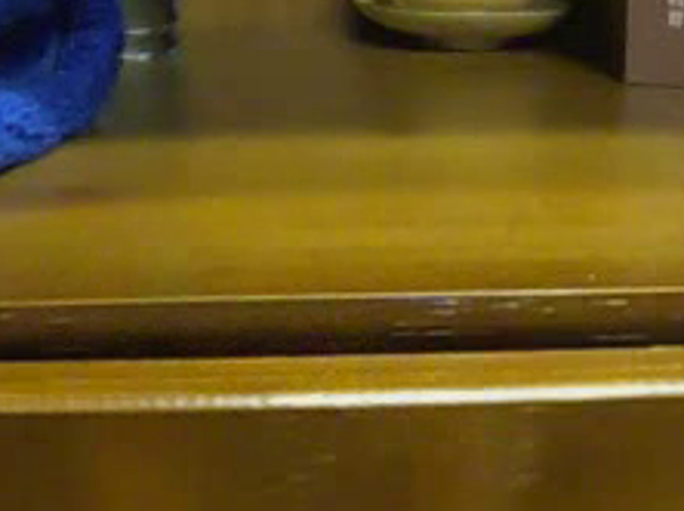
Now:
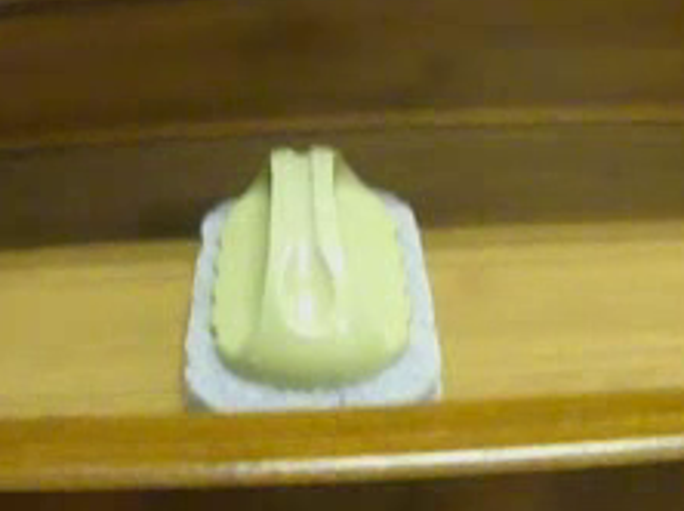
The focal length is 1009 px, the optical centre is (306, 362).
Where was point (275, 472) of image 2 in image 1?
moved
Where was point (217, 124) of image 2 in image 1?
hidden
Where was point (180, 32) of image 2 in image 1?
hidden
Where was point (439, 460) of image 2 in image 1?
moved
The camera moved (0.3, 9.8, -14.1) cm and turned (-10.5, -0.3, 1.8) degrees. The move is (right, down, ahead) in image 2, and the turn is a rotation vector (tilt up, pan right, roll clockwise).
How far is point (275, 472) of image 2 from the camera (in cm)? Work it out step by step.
Same point in image 1: it moved, so can't triangulate
Estimated depth ~ 12.1 cm
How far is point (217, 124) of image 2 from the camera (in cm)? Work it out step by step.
Same point in image 1: hidden, so can't triangulate
Estimated depth ~ 44.0 cm
